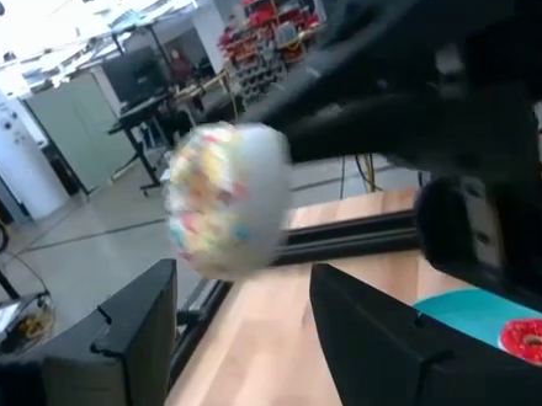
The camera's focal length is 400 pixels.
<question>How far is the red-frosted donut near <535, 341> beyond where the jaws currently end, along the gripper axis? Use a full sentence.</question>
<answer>The forward offset of the red-frosted donut near <535, 341> from the gripper's fingertips along the gripper's pointing direction is 16.5 cm.</answer>
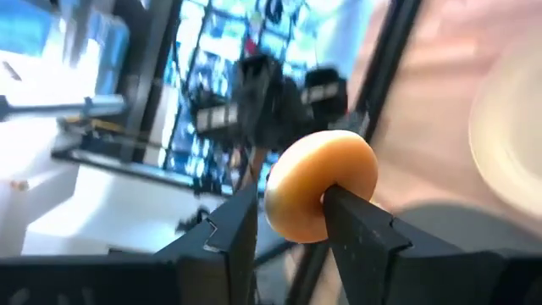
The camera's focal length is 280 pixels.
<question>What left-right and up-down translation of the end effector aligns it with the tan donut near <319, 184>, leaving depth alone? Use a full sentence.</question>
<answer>The gripper is lined up with the tan donut near <319, 184> once it moves 0.8 cm right and 0.9 cm up.</answer>
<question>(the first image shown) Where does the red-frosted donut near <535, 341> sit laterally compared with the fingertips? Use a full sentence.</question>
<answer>Relative to the jaws, the side-to-side position of the red-frosted donut near <535, 341> is 24.7 cm right.</answer>
